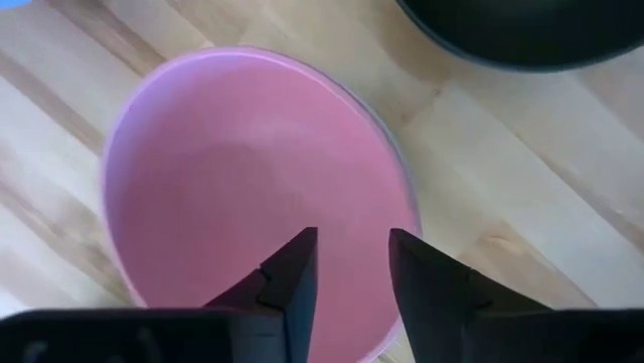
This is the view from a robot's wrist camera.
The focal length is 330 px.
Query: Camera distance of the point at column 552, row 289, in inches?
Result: 9.1 in
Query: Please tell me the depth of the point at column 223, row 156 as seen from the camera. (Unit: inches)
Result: 7.5 in
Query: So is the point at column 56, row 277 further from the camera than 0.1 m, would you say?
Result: Yes
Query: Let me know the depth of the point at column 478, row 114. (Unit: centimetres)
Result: 21.1 cm
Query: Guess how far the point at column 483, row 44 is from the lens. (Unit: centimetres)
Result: 15.5 cm
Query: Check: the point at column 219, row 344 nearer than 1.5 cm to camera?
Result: No
